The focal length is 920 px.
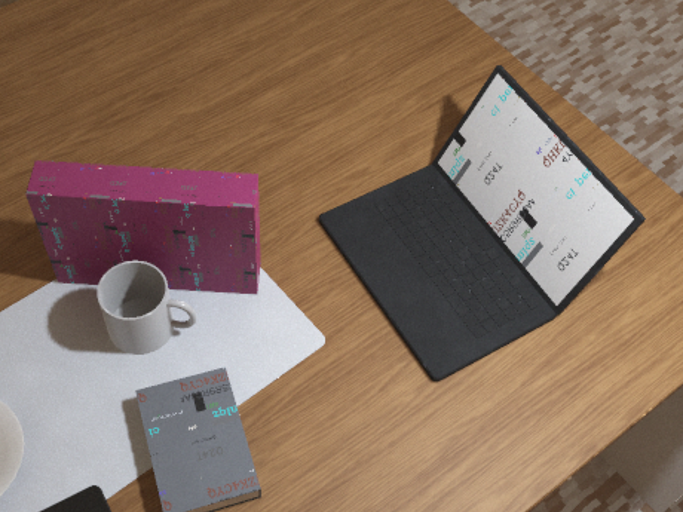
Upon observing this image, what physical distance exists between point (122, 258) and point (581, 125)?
77.2 cm

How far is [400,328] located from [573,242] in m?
0.26

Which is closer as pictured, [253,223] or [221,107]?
[253,223]

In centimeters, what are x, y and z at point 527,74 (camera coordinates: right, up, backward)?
(31.6, 30.7, -157.2)

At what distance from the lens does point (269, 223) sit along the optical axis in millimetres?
1369

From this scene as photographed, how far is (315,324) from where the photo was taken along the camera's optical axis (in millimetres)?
1277

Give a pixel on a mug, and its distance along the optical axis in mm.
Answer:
(135, 299), 1277 mm

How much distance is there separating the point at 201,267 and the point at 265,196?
0.20 meters

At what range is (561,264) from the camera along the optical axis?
127.8 centimetres

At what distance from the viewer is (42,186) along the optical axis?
1.13 m

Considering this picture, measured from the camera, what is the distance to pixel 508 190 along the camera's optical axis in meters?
1.33

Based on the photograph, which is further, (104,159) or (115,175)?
(104,159)

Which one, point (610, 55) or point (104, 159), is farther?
point (610, 55)

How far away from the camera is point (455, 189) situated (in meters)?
1.41

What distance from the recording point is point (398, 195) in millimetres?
1395

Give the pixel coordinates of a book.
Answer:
(198, 445)

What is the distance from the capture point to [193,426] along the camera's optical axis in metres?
1.15

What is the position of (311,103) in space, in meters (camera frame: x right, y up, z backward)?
(-0.050, 0.250, -1.508)

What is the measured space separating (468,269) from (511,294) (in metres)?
0.07
